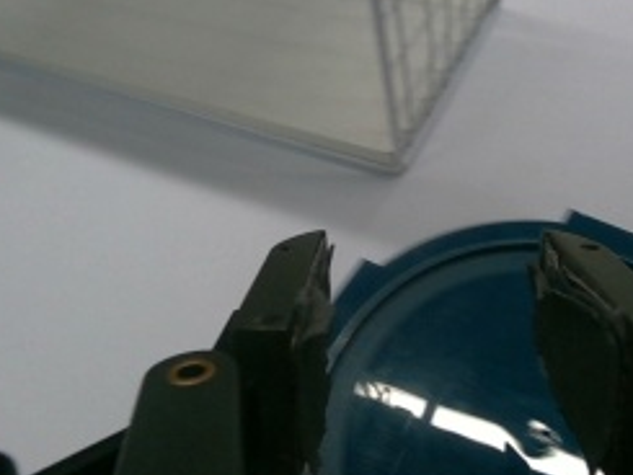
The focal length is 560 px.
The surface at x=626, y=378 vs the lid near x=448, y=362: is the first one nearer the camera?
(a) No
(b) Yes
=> (b) Yes
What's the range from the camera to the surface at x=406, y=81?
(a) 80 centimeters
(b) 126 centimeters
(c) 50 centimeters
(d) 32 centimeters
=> (d) 32 centimeters
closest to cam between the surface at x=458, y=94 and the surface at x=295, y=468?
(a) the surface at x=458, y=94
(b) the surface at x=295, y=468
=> (b) the surface at x=295, y=468
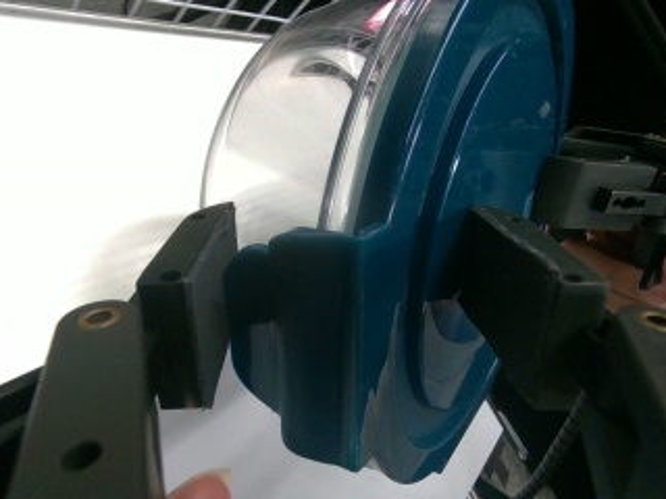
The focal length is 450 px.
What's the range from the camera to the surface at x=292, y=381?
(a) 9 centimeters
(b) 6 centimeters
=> (a) 9 centimeters
